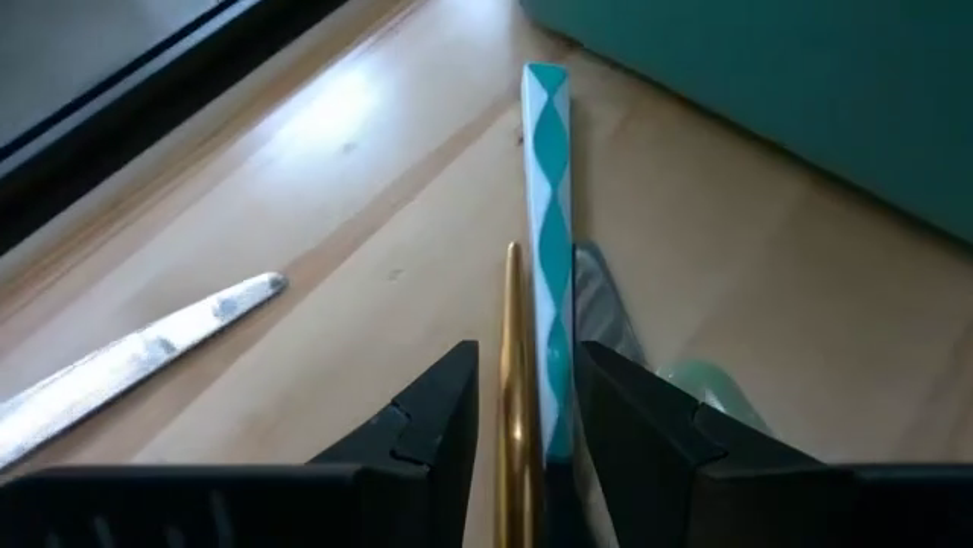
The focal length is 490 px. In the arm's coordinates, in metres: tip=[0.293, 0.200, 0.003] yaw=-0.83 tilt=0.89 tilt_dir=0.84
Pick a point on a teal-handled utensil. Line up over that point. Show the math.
Teal-handled utensil: at (546, 229)
Going straight down, the gripper lands at: (536, 373)
Offset right in the image ≈ 0.005 m
Offset up in the image ≈ 0.038 m
Image right, in the arm's axes = (cos(yaw), sin(yaw)) = (cos(-0.83), sin(-0.83)) = (0.675, -0.738)
Image up, in the arm's axes = (-sin(yaw), cos(yaw)) = (0.738, 0.675)
Move = offset right · image right + offset up · image up = 0.005 · (0.675, -0.738) + 0.038 · (0.738, 0.675) = (0.031, 0.022) m
Target = tip + move = (0.293, 0.200) + (0.031, 0.022) = (0.324, 0.222) m
Distance to move = √(0.031² + 0.022²) = 0.038 m
Lined up before the move (within 0.02 m)? 0.038 ≥ 0.02, so no
